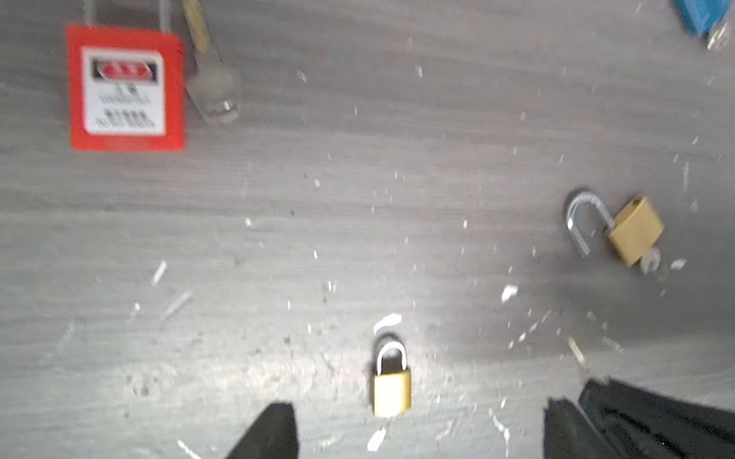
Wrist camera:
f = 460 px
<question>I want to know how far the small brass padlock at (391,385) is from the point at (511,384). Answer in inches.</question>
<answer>3.2 inches</answer>
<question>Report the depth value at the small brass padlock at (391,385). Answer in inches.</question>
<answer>9.9 inches</answer>
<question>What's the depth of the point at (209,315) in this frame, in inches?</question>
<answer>9.1 inches</answer>
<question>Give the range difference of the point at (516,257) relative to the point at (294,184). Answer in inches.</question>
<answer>1.5 inches</answer>
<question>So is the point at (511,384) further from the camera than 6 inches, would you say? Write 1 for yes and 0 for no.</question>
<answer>1</answer>
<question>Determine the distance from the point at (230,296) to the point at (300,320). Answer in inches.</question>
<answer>1.4 inches</answer>
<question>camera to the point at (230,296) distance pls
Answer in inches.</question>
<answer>9.1 inches</answer>
